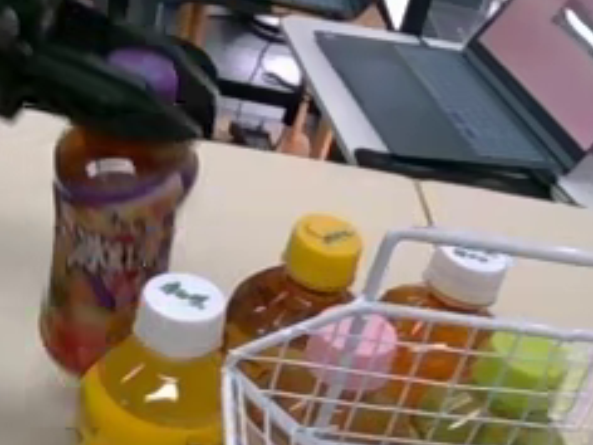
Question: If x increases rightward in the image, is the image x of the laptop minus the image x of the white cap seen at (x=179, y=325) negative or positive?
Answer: positive

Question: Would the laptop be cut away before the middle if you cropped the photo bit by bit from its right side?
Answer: yes

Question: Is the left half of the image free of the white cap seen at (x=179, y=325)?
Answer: no

